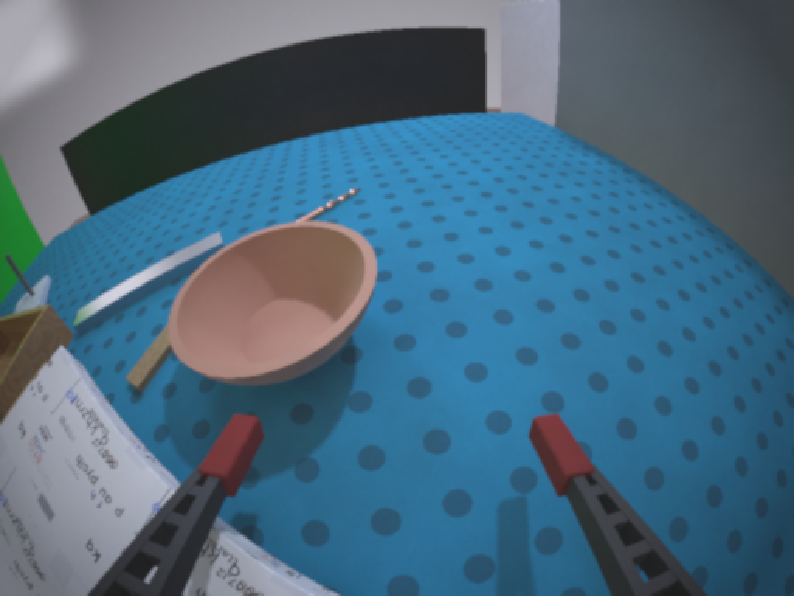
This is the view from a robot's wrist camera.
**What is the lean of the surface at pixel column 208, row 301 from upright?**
Roughly 30 degrees

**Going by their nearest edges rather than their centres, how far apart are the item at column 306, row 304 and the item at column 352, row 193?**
Roughly 6 cm

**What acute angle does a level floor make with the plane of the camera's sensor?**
Roughly 47 degrees

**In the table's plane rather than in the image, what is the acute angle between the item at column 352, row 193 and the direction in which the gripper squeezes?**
Roughly 50 degrees

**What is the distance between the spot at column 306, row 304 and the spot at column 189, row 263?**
Roughly 11 cm

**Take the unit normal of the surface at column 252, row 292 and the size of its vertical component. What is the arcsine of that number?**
Roughly 40 degrees

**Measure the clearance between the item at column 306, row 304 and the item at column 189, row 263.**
Roughly 6 cm

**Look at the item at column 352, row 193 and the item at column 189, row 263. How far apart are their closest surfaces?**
Roughly 5 cm

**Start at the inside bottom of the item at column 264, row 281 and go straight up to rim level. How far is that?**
Roughly 3 cm

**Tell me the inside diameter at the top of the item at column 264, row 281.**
Roughly 8 cm

